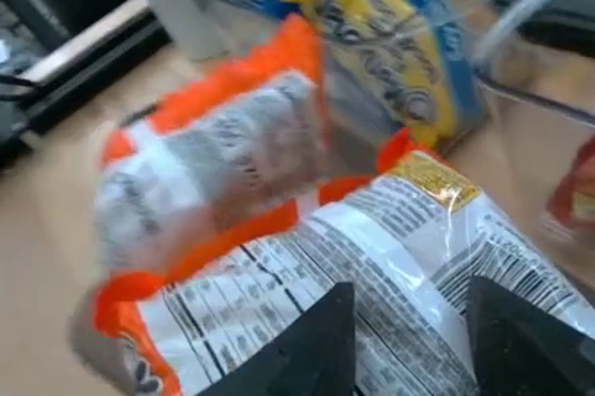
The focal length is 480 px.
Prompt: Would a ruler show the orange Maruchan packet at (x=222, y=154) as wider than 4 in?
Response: no

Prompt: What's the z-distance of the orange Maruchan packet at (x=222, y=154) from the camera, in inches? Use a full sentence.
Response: Relative to the camera, the orange Maruchan packet at (x=222, y=154) sits at a depth of 6.1 in.

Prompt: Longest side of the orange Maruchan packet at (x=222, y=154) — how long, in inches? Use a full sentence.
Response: The true length of the orange Maruchan packet at (x=222, y=154), not its pixel size, is 3.5 in.

